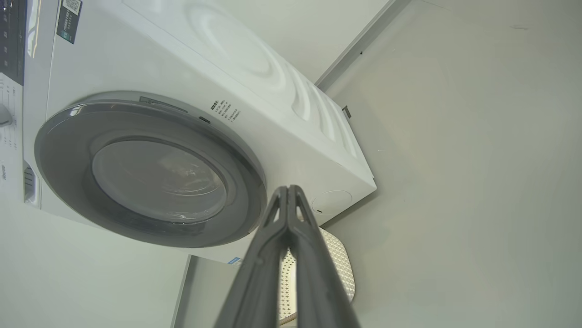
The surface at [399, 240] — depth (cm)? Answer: 50.6 centimeters
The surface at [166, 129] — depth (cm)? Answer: 37.9 centimeters
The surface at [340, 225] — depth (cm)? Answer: 66.2 centimeters
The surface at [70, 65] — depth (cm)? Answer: 32.3 centimeters
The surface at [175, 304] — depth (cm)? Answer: 120.7 centimeters
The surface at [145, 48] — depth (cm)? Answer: 31.8 centimeters
